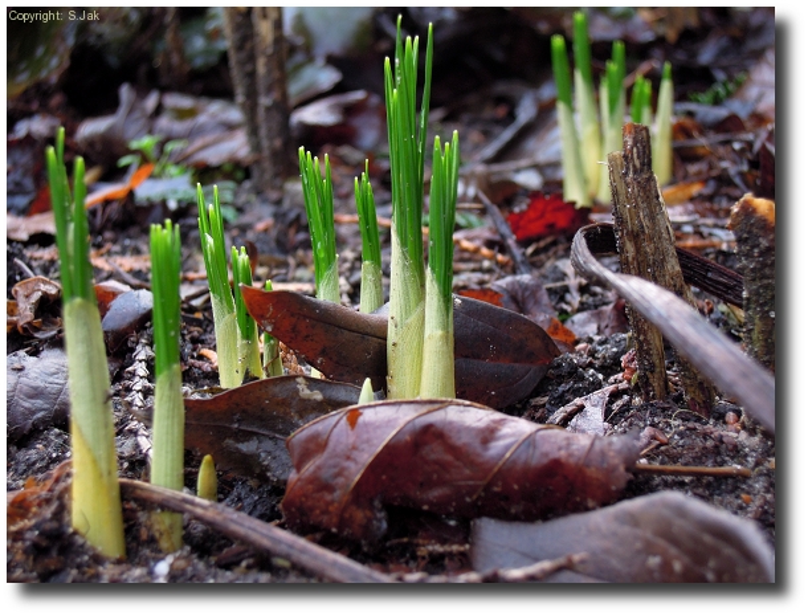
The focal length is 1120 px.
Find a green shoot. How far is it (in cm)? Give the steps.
Pixel: (85, 366)
Edge pixels: (61, 127), (105, 553)
Span in the image = √((105 - 61)² + (553 - 127)²) = 428 px
Physical span ≈ 9.7 cm
Depth = focal length × physical span / span in the image = 1120 × 9.7 / 428 = 25.4 cm
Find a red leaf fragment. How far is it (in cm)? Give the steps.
Pixel: (445, 466)
Edge pixels: (294, 469), (636, 459)
Span in the image = √((636 - 294)² + (469 - 459)²) = 342 px
Physical span ≈ 8.1 cm
Depth = focal length × physical span / span in the image = 1120 × 8.1 / 342 = 26.5 cm
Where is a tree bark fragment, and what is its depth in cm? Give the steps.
Pixel: (651, 264)
Edge pixels: (624, 126), (693, 410)
Span in the image = √((693 - 624)² + (410 - 126)²) = 292 px
Physical span ≈ 7.8 cm
Depth = focal length × physical span / span in the image = 1120 × 7.8 / 292 = 29.9 cm
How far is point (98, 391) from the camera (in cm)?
25.5
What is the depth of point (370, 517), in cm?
26.4
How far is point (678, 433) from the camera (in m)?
0.29
